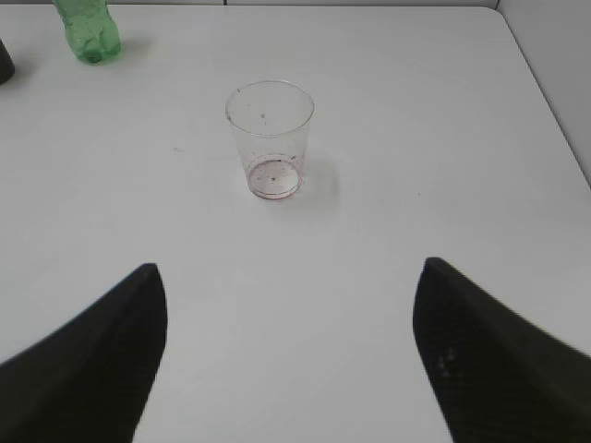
| sideways offset of the cup at (x=270, y=113) from fingertips | left 1.5 cm |
| TCP approach offset of the cup at (x=270, y=113) | 31.6 cm |
